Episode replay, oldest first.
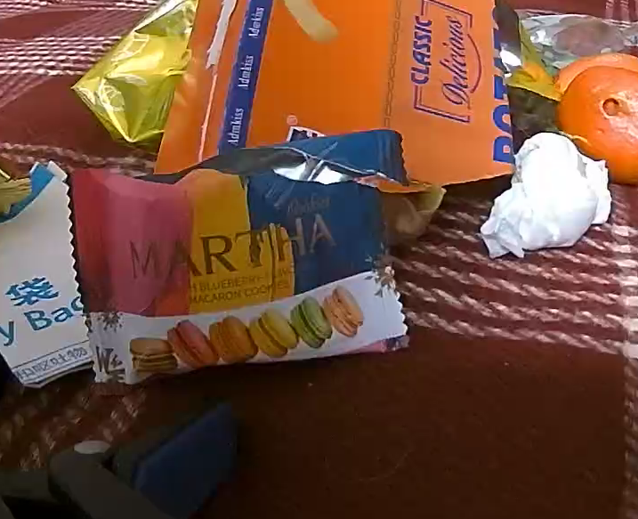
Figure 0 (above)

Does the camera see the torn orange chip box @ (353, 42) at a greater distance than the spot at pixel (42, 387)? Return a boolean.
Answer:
true
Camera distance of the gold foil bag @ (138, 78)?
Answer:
Depth: 0.262 m.
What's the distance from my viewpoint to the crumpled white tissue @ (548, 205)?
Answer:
The crumpled white tissue @ (548, 205) sits about 0.201 m away.
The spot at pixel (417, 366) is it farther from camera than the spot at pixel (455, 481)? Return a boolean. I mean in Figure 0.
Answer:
true
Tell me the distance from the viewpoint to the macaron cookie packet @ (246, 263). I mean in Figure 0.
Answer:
It's roughly 0.157 m from the lens.
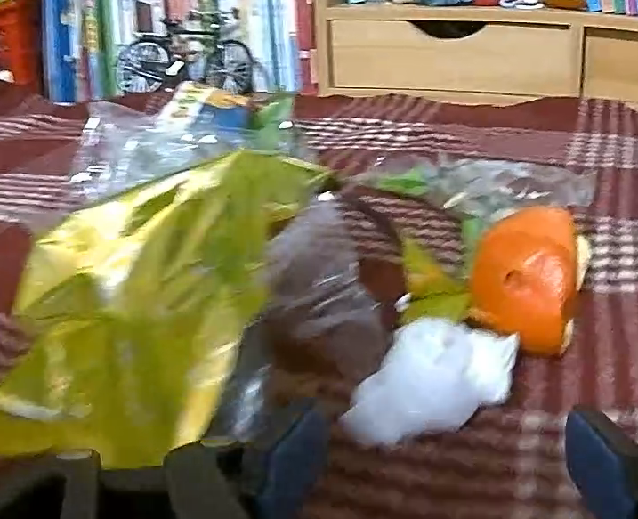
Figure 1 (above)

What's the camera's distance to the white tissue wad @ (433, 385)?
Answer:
0.196 m from the camera.
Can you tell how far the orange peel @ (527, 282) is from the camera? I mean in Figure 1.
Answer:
Roughly 0.229 m from the viewpoint.
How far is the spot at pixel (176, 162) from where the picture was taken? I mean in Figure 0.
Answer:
Estimated at 0.211 m.
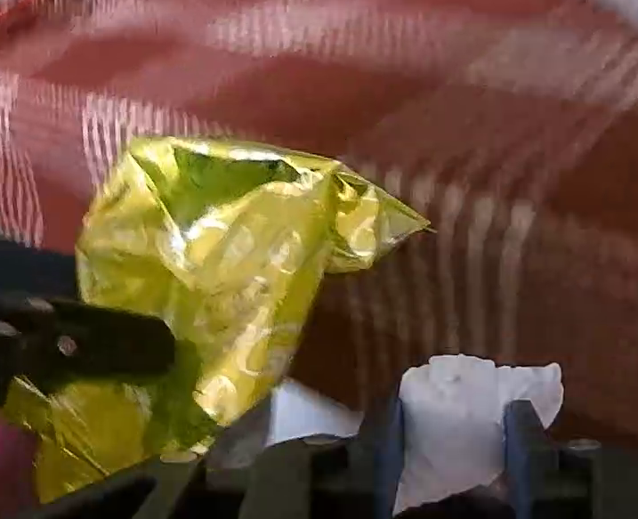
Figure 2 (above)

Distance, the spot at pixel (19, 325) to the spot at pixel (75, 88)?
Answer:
Roughly 0.291 m.
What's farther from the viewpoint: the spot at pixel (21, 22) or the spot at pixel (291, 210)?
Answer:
The spot at pixel (21, 22) is further.
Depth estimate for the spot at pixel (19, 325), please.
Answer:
It's about 0.165 m away.
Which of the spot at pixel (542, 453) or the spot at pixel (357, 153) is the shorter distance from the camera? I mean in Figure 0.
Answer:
The spot at pixel (542, 453) is in front.
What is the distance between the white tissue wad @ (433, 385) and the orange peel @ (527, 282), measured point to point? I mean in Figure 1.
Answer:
0.060 m or so.
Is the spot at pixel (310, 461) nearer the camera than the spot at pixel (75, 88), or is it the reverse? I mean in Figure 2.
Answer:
I'd say the spot at pixel (310, 461).
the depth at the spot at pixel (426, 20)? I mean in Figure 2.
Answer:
Around 0.380 m.
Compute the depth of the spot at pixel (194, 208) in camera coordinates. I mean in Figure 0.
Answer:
Depth: 0.152 m.
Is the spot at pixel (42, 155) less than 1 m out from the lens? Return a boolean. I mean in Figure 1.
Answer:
true
